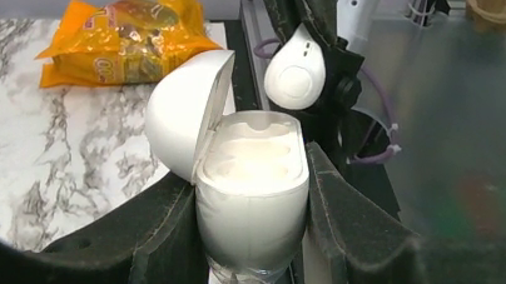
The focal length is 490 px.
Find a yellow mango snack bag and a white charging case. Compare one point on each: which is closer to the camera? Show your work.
Yellow mango snack bag: pixel (132, 40), depth ~ 58.3 cm
White charging case: pixel (243, 159), depth ~ 10.6 cm
Comparison: 10.6 < 58.3
Closer to the camera: white charging case
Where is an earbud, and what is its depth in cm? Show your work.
Pixel: (296, 71)
Opposite edges: (275, 101), (320, 49)
Size in pixels = sqrt((320 - 275)**2 + (101 - 49)**2) = 69 px
Actual size ~ 1.8 cm
Distance from the camera = focal length * actual size / size in pixels = 490 * 1.8 / 69 = 12.8 cm
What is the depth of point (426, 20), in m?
0.823
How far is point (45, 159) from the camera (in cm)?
50.9
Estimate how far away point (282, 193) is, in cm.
9.6
